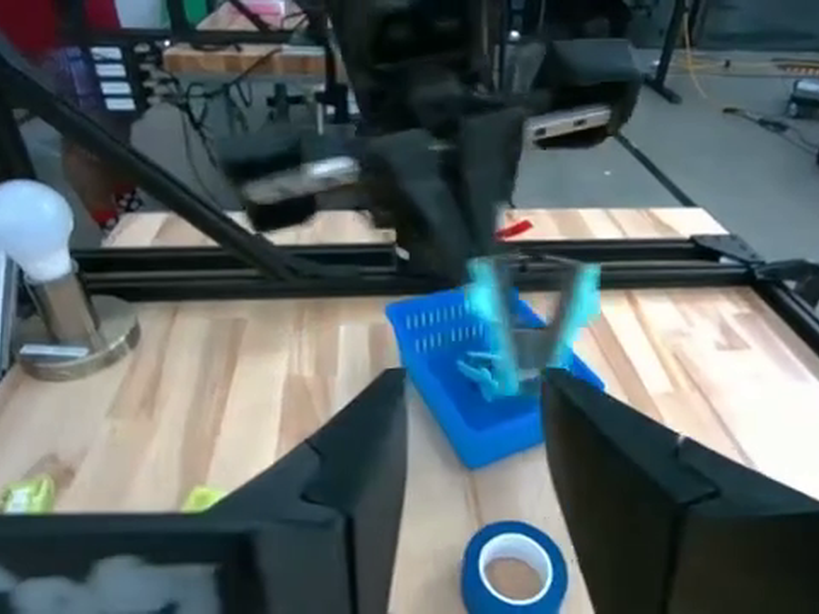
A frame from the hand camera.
the blue basket at (471, 369) depth from viewpoint (inches): 18
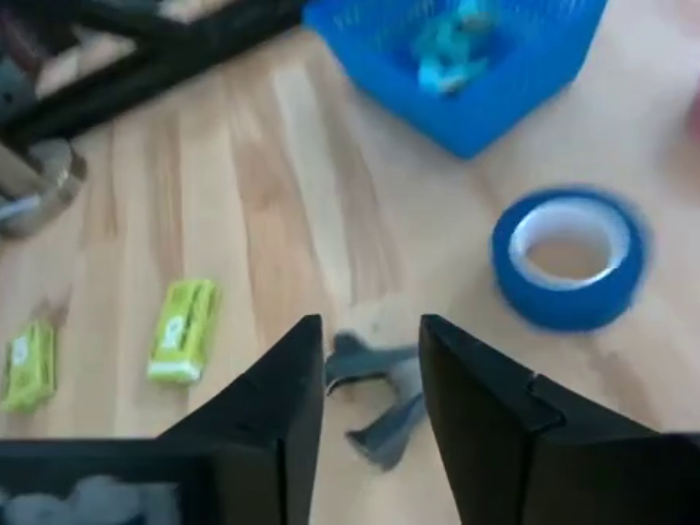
the remover at (390, 433) depth from viewpoint (inches): 8
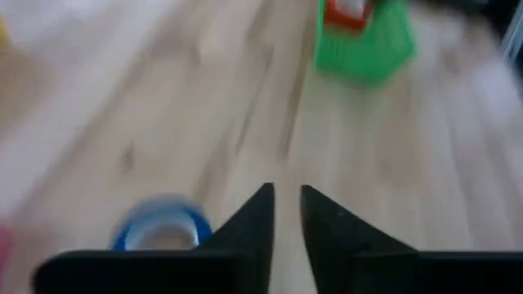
the blue roll at (159, 231) depth from viewpoint (inches): 8
